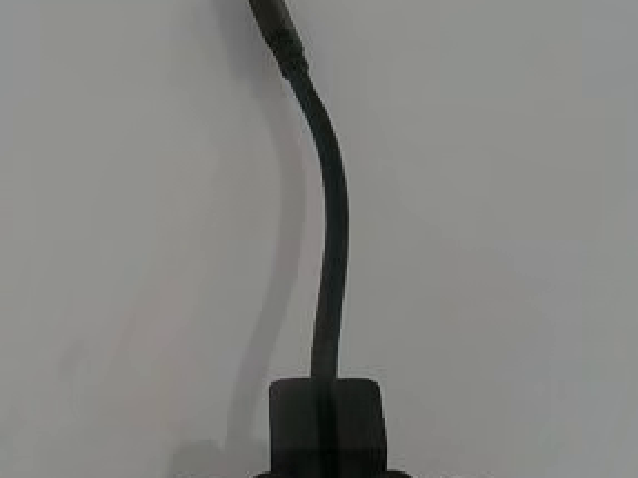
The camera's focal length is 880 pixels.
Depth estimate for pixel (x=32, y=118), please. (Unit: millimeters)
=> Approx. 223mm.
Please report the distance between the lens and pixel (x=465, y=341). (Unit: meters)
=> Approx. 0.198m.
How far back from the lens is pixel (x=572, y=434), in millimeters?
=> Approx. 190mm.
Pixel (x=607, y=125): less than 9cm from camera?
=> No.
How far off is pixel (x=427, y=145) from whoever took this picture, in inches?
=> Approx. 8.5in.
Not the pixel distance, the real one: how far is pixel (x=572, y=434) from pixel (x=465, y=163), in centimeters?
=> Approx. 6.9cm.
